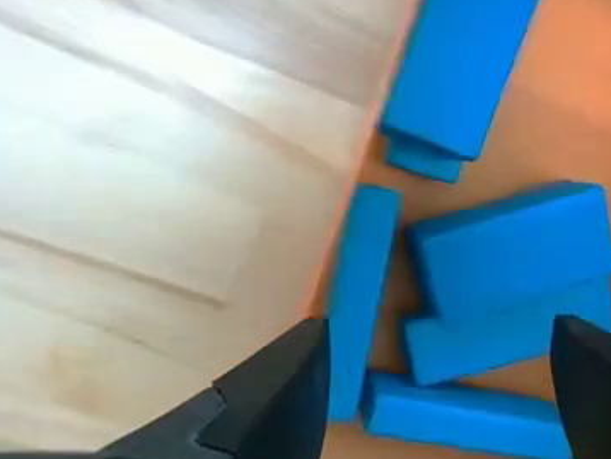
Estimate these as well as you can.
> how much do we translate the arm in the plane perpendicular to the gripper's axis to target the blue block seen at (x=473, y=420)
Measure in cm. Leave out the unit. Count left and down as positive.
[-2.0, 6.4]
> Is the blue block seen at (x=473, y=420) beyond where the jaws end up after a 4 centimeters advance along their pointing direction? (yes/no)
yes
